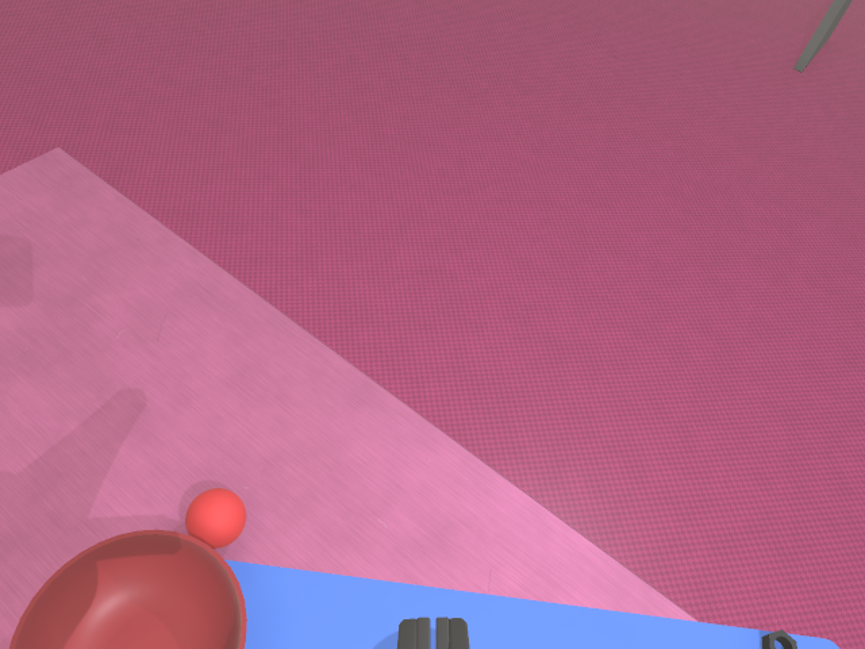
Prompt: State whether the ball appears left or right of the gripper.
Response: Left, that's it.

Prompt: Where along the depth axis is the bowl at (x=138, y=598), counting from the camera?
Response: Looks like 43.3 cm.

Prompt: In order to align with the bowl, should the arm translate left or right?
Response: I'm going with left.

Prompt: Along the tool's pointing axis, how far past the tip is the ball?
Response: 25.6 cm from the fingertips.

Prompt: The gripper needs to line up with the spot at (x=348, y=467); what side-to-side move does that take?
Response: It comes to 6.1 cm to the left.

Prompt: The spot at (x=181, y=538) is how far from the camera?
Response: It's about 42.2 cm away.

